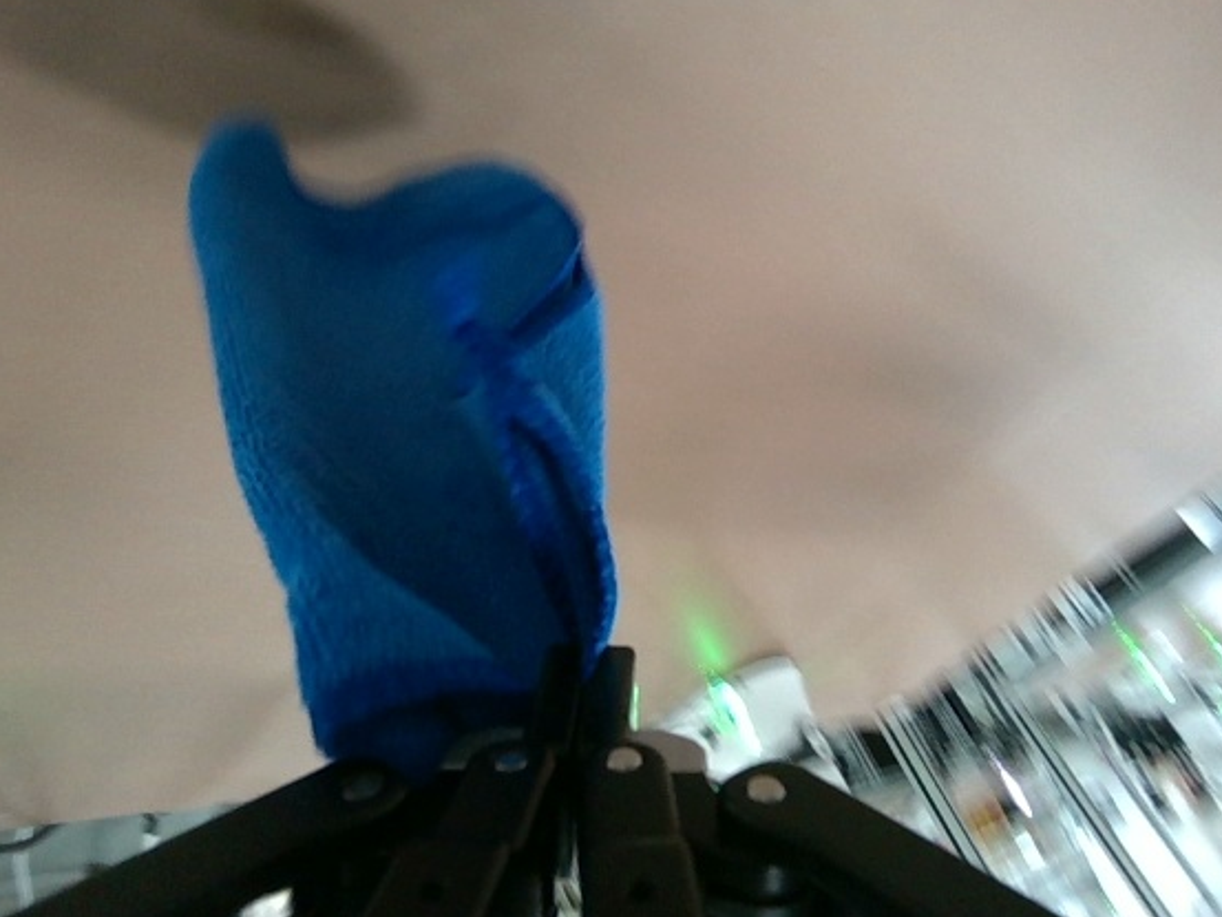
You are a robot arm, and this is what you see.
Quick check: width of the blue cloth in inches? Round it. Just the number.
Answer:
3
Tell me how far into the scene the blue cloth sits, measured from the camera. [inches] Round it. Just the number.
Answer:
8
